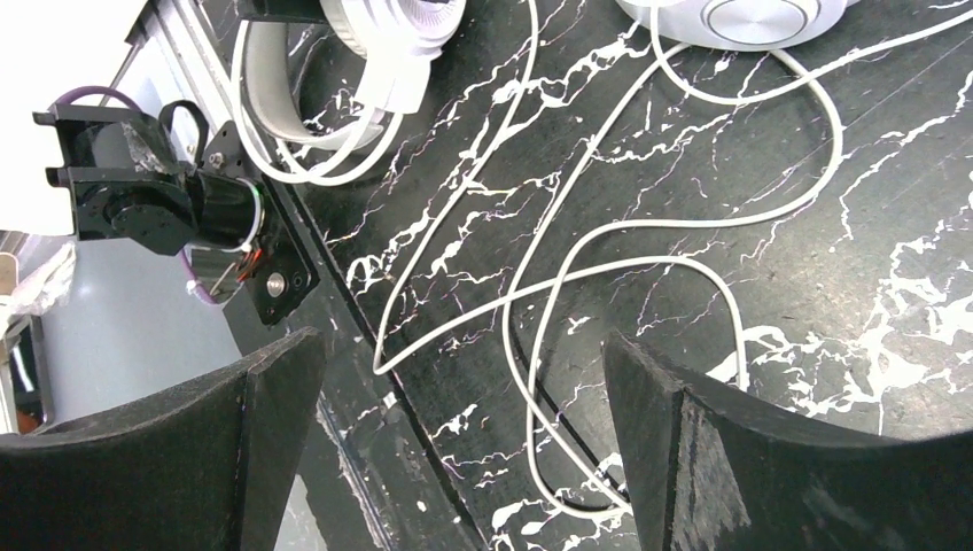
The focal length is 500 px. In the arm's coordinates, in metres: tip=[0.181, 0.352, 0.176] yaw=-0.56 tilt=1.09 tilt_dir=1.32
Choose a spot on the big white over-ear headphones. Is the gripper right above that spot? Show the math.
Big white over-ear headphones: pixel (745, 25)
Going straight down, the gripper lands at: (607, 343)
Offset right in the image ≈ 0.083 m
Offset up in the image ≈ 0.150 m
Image right, in the arm's axes = (cos(yaw), sin(yaw)) = (cos(-0.56), sin(-0.56)) = (0.847, -0.531)
Image up, in the arm's axes = (-sin(yaw), cos(yaw)) = (0.531, 0.847)
Move = offset right · image right + offset up · image up = 0.083 · (0.847, -0.531) + 0.150 · (0.531, 0.847) = (0.150, 0.083) m
New position = tip + move = (0.181, 0.352) + (0.150, 0.083) = (0.331, 0.435) m
Distance to move = √(0.150² + 0.083²) = 0.171 m
Lined up (within 0.02 m)? 0.171 ≥ 0.02, so no
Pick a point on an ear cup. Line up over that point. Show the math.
Ear cup: pixel (345, 28)
Going straight down, the gripper lands at: (607, 343)
Offset right in the image ≈ -0.132 m
Offset up in the image ≈ 0.193 m
Image right, in the arm's axes = (cos(yaw), sin(yaw)) = (cos(-0.56), sin(-0.56)) = (0.847, -0.531)
Image up, in the arm's axes = (-sin(yaw), cos(yaw)) = (0.531, 0.847)
Move = offset right · image right + offset up · image up = -0.132 · (0.847, -0.531) + 0.193 · (0.531, 0.847) = (-0.009, 0.234) m
New position = tip + move = (0.181, 0.352) + (-0.009, 0.234) = (0.172, 0.586) m
Distance to move = √((-0.009)² + 0.234²) = 0.234 m
Already lined up (within 0.02 m)? 0.234 ≥ 0.02, so no
